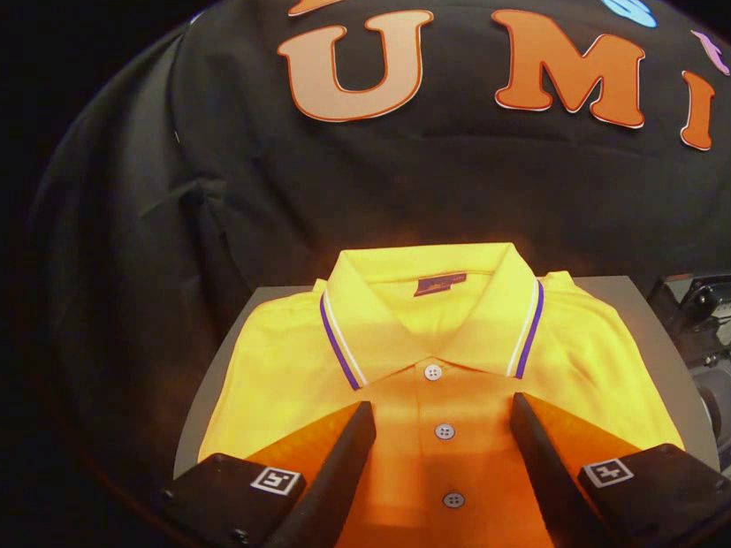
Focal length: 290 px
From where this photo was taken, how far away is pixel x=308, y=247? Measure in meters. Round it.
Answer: 0.80
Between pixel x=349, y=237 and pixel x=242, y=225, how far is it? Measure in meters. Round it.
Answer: 0.30
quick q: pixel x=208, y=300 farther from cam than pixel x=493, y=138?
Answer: Yes
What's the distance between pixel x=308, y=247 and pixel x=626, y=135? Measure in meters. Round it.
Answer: 0.91
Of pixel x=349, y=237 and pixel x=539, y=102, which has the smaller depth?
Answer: pixel x=539, y=102
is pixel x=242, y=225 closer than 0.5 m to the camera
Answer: No
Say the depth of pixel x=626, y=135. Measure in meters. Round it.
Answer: 0.37
